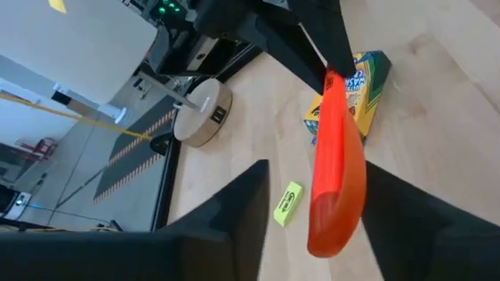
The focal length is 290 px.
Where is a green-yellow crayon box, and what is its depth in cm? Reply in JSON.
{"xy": [365, 84], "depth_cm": 31.4}
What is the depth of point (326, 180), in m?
0.082
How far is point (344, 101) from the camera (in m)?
0.119
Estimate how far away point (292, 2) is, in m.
0.135
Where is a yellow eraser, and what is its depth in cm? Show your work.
Pixel: (289, 201)
Edge pixels: (278, 221), (299, 185)
Size in the image = sqrt((299 - 278)^2 + (221 - 185)^2) = 42 px
Actual size ≈ 4.7 cm
Depth = focal length * actual size / size in the image = 290 * 4.7 / 42 = 32.5 cm
